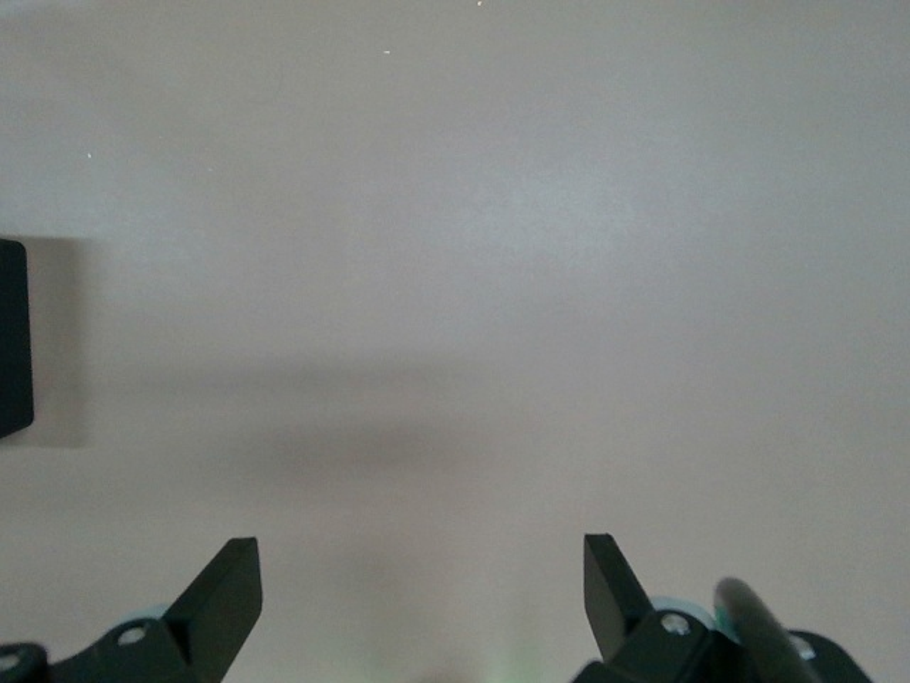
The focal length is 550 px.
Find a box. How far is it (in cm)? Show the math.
Pixel: (12, 343)
Opposite edges: (17, 241), (17, 431)
Span in pixels = 431 - 241 = 190 px
Actual span ≈ 22.4 cm
Distance from the camera = focal length · actual span / span in pixels = 550 · 22.4 / 190 = 64.8 cm
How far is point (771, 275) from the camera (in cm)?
62.8
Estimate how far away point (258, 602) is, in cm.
16.0
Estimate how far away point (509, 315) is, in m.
0.642
